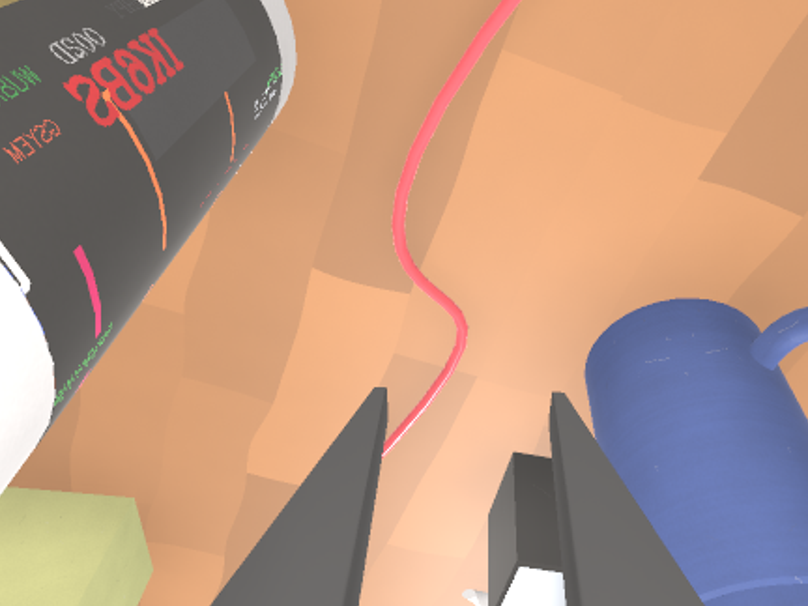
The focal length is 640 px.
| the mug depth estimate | 16 centimeters |
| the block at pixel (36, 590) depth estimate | 26 centimeters |
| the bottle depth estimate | 8 centimeters |
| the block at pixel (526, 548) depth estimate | 23 centimeters |
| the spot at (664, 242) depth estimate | 21 centimeters |
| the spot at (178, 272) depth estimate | 22 centimeters |
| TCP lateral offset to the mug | Right 7 centimeters |
